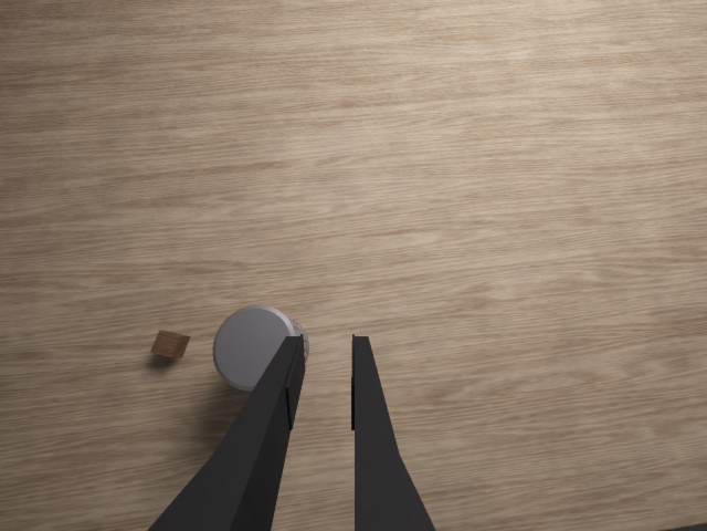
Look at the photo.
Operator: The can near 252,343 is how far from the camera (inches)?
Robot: Its depth is about 10.8 in.
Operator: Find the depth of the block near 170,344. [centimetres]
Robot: 35.5 cm or so.
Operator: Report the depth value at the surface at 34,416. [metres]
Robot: Approximately 0.354 m.
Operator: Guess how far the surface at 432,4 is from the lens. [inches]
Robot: 21.2 in.
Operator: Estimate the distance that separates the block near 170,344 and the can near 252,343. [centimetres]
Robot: ~14.3 cm
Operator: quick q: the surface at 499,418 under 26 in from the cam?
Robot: yes
